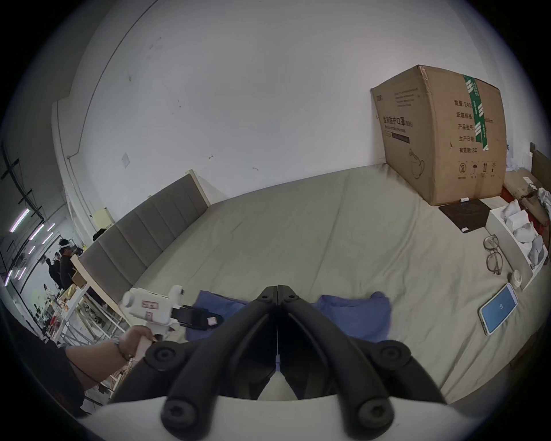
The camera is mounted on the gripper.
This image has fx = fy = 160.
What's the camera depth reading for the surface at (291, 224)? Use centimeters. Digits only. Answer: 66.7
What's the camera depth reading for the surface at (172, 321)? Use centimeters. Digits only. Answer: 25.6
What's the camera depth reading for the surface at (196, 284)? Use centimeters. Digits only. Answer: 53.7
